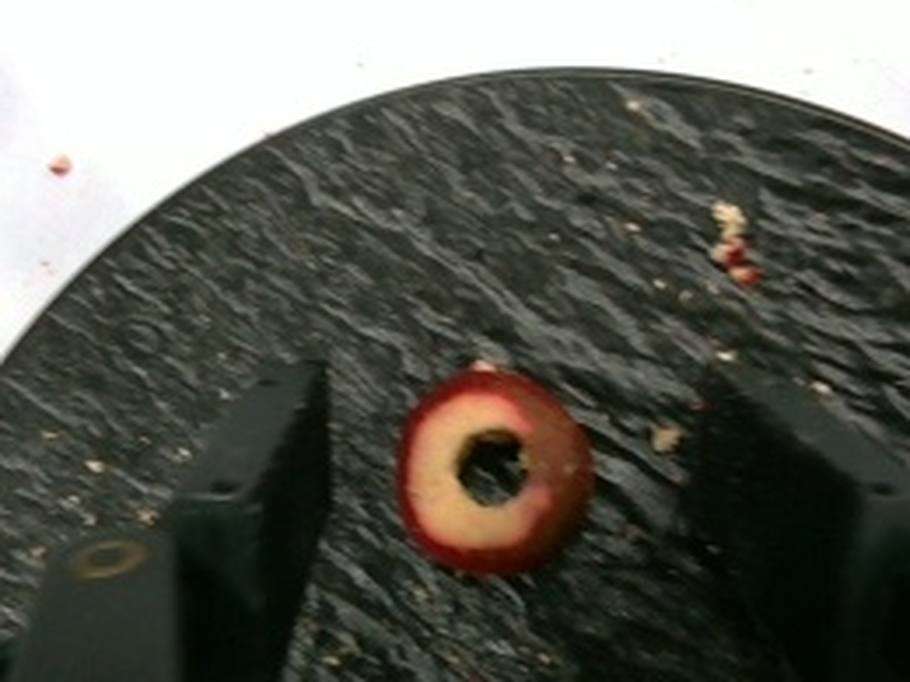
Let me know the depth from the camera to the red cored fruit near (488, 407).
10.7 cm.

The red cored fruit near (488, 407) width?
2.7 cm.

